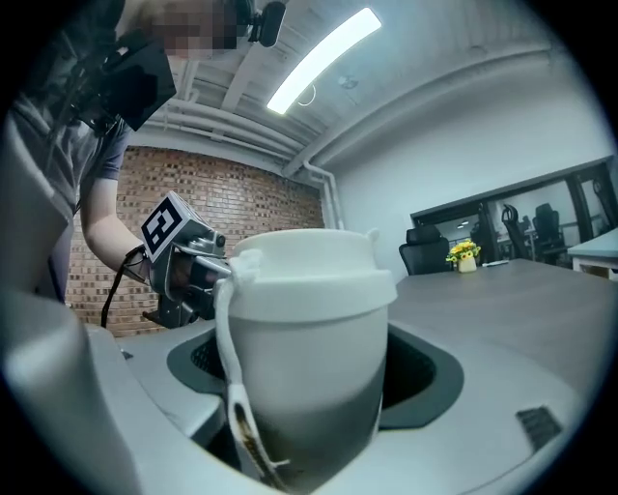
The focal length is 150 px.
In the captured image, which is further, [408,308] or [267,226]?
[267,226]

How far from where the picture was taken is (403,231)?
157.0 cm

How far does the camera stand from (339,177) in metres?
2.26

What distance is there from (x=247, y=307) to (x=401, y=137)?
7.796 feet

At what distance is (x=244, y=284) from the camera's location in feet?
0.21

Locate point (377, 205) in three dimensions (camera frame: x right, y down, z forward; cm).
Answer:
(89.9, -54.4, 180.4)

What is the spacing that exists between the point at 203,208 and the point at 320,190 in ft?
6.39

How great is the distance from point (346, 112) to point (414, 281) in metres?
2.26

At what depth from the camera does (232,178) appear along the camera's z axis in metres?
1.51

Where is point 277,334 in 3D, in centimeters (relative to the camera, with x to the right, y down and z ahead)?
(-1.5, 4.2, 6.2)

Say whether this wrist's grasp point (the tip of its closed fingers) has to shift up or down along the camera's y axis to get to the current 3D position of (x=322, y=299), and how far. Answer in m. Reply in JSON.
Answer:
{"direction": "up", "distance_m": 0.029}

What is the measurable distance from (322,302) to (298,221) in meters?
2.09

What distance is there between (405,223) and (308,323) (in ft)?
6.20

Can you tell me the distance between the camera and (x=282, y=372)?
0.06 meters

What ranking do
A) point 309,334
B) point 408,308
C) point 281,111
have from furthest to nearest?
point 281,111
point 408,308
point 309,334

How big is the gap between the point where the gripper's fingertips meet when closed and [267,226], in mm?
1736

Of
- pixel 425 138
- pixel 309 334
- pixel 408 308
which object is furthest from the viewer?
pixel 425 138

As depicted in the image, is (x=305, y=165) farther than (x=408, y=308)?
Yes

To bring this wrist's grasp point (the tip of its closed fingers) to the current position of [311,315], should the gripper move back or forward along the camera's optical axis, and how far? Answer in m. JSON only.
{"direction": "back", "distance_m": 0.045}

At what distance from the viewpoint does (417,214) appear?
146.3cm

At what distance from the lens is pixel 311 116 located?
5.281 ft

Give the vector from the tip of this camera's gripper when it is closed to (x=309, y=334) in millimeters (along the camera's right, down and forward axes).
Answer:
(7, -12, -45)

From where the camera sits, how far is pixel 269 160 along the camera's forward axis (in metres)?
1.93

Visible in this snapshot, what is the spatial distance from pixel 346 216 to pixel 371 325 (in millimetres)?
2227

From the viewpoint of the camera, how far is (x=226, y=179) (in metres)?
1.46

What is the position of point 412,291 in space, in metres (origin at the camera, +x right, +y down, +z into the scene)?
(0.470, 0.207, 0.567)

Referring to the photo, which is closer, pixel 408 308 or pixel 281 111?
pixel 408 308
